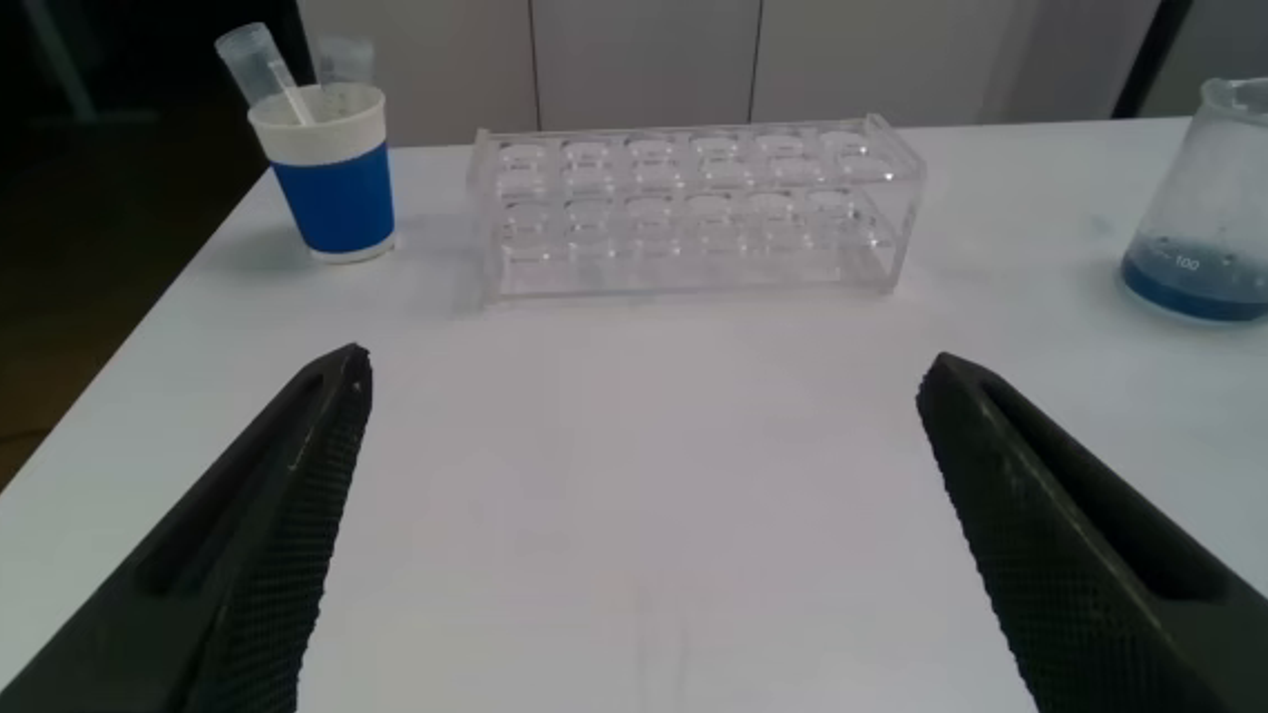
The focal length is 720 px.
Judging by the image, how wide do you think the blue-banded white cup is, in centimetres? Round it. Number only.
6

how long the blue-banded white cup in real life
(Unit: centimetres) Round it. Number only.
10

